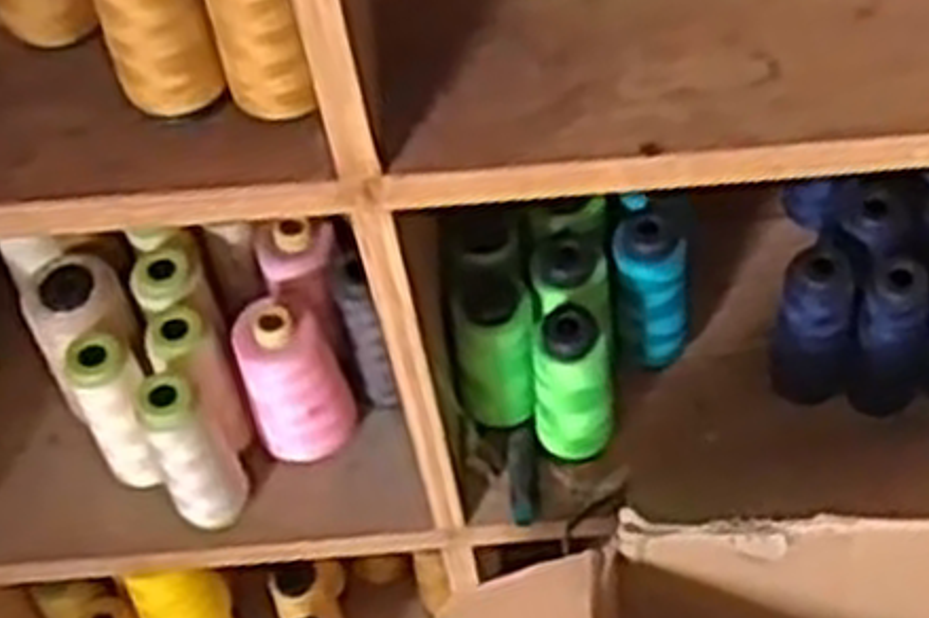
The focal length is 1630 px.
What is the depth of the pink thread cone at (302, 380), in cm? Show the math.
Edges: (267, 296), (322, 460)
Actual size ≈ 10.0 cm
Size in the image = √((322 - 267)² + (460 - 296)²) = 173 px
Depth = focal length × actual size / size in the image = 1630 × 10.0 / 173 = 94.2 cm
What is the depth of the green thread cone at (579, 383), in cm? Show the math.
Edges: (572, 302), (575, 463)
Actual size ≈ 9.2 cm
Size in the image = √((575 - 572)² + (463 - 302)²) = 161 px
Depth = focal length × actual size / size in the image = 1630 × 9.2 / 161 = 93.1 cm
